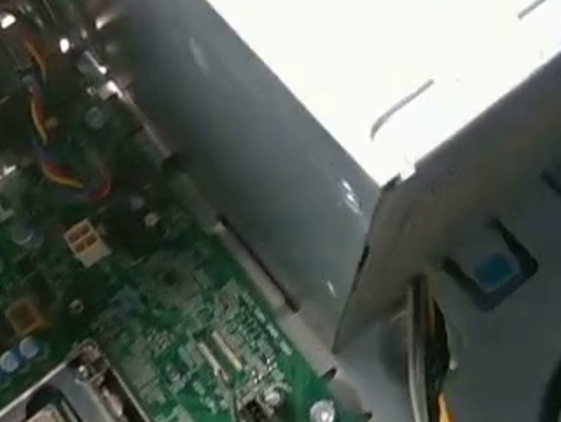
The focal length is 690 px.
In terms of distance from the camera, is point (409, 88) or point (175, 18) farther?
point (175, 18)

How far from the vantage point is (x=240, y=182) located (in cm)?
17.7

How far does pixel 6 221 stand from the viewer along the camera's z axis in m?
0.240

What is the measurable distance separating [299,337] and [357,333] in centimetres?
2.0

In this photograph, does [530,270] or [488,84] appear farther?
[530,270]

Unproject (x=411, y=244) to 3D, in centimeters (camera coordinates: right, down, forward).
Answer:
(2.7, 0.7, 14.3)

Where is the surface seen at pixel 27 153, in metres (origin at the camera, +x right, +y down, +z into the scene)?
(-0.093, -0.021, 0.249)

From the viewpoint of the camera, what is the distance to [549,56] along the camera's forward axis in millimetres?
95

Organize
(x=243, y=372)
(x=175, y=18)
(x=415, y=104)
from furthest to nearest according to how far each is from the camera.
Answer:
(x=243, y=372) → (x=175, y=18) → (x=415, y=104)

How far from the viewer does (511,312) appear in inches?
9.23

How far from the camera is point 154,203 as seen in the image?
0.240 meters

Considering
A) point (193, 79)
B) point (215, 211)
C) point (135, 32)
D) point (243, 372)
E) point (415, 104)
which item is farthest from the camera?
point (215, 211)

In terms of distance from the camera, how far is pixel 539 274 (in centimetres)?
23.8

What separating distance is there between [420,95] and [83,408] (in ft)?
0.544

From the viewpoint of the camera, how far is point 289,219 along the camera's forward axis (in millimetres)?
153

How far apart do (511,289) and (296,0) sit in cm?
16.6

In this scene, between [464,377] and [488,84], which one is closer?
[488,84]

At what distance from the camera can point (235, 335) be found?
0.742ft

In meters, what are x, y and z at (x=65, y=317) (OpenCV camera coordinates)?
(-0.072, 0.035, 0.229)

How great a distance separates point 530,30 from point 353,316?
0.103 meters

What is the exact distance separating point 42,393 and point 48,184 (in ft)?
0.239

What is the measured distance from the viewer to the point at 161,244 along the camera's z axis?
0.236 metres
